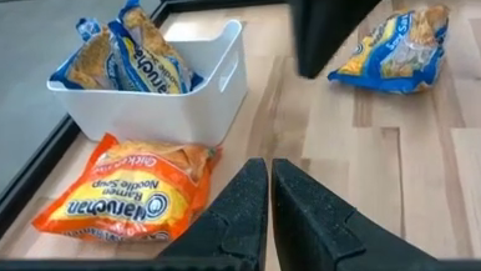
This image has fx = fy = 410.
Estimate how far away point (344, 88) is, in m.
0.44
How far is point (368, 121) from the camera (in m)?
0.40
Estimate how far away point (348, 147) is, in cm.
37.7
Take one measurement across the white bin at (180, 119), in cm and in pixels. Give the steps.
Physical size: about 18.9 cm
Edges: (83, 129), (246, 75)
Apparent size = sqrt((246 - 83)^2 + (129 - 75)^2) = 172 px
